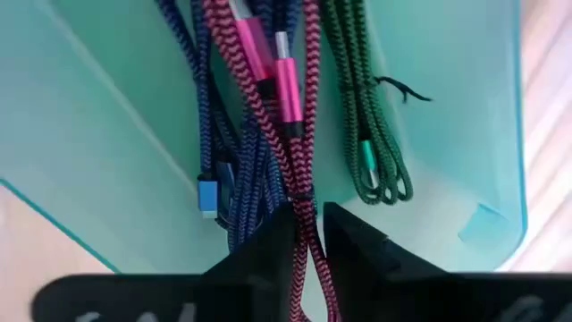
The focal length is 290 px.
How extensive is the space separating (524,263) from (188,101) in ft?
0.96

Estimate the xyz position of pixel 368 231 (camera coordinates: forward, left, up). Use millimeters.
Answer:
(78, -23, -19)

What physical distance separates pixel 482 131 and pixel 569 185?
0.341 ft

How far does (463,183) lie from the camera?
0.18m

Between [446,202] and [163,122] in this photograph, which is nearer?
[163,122]

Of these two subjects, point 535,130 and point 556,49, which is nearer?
point 556,49

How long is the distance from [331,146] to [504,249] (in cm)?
18.5

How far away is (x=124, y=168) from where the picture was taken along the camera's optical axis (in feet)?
0.45

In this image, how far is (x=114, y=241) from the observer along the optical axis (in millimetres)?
153

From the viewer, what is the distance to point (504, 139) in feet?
0.58

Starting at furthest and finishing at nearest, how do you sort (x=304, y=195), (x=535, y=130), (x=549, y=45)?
1. (x=535, y=130)
2. (x=549, y=45)
3. (x=304, y=195)

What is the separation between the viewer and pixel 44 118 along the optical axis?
0.12 meters

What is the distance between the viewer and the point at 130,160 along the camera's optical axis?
0.444ft

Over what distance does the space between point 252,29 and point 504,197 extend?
0.684 feet

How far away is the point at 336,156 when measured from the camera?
0.15m

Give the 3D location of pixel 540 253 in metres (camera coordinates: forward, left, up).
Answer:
(0.240, -0.214, -0.077)

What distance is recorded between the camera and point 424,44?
138 millimetres

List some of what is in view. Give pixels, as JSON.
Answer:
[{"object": "magenta cable", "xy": [302, 201]}, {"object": "maroon-magenta USB-C cable", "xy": [290, 116]}]
